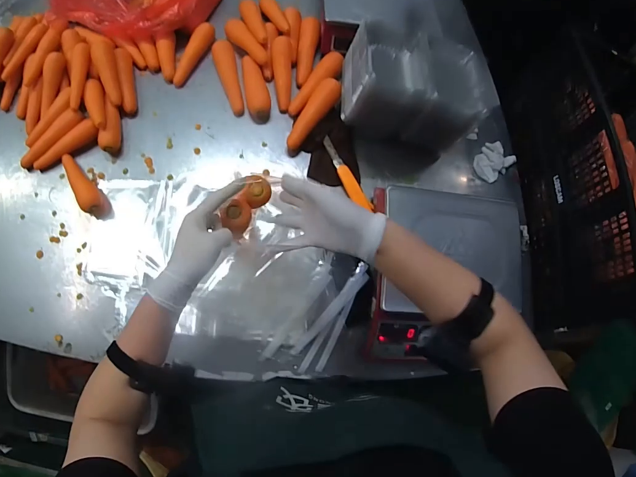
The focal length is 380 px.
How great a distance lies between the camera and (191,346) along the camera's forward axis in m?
0.630

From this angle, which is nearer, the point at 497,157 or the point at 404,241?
the point at 404,241

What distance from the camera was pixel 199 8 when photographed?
0.764 meters

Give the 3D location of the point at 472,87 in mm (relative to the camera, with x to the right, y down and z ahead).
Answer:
(330, -293, 687)

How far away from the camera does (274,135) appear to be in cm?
77.4

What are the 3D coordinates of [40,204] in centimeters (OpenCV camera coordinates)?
(-58.5, -6.0, 64.4)

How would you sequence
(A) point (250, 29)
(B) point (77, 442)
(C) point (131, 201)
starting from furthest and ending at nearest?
1. (A) point (250, 29)
2. (C) point (131, 201)
3. (B) point (77, 442)

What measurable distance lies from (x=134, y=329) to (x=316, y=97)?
1.886 ft

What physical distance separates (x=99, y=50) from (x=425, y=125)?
0.744 metres

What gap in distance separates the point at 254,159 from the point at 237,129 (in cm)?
8.5

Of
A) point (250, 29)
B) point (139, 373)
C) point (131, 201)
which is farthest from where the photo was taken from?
point (250, 29)

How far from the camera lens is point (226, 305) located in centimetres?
65.9

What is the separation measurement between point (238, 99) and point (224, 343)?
1.638 ft

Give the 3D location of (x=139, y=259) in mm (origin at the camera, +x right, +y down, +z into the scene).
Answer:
(-326, 45, 642)

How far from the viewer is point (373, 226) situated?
41.5cm

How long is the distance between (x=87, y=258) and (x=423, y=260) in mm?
608

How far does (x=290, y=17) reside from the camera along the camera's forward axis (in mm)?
804

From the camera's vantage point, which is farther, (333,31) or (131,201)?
(333,31)

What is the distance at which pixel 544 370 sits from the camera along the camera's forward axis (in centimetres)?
33.4

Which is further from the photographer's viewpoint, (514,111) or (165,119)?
(514,111)

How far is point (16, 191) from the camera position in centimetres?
63.8

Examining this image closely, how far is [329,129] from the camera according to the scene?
75.6cm

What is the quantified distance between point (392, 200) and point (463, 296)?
11.45 inches
